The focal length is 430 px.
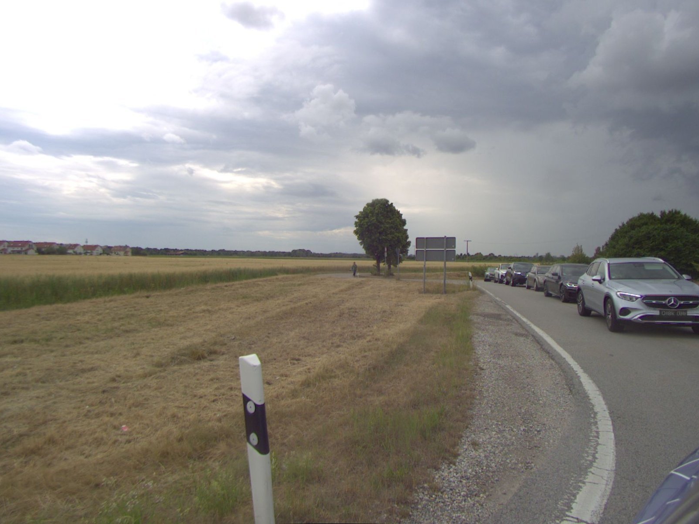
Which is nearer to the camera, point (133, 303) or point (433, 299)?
point (133, 303)

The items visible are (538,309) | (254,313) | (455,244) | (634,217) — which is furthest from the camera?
(634,217)

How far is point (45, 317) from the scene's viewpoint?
10.8m

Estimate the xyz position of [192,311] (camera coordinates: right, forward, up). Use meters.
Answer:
(-4.82, 13.19, -1.47)

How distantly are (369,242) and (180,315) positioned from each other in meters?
35.7

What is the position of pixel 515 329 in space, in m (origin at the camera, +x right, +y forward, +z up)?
(3.80, 10.11, -1.49)

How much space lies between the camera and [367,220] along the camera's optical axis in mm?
46359

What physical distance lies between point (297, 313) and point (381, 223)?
113ft

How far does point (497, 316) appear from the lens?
13.2 m

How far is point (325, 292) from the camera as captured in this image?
69.9ft

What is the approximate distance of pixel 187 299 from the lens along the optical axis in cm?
1613

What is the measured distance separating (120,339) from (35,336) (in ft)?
5.62

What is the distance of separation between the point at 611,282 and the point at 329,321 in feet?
22.6

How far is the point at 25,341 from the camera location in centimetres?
817

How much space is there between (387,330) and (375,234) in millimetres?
36634

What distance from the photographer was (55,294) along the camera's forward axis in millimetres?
15811

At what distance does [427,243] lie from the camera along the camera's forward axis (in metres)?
23.3

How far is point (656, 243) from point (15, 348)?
51.1 metres

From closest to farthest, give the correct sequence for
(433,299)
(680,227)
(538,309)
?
1. (538,309)
2. (433,299)
3. (680,227)

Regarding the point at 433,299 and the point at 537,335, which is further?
the point at 433,299

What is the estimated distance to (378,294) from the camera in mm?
21230

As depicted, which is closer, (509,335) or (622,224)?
(509,335)

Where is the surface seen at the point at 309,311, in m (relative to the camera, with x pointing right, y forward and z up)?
(-1.21, 13.11, -1.44)
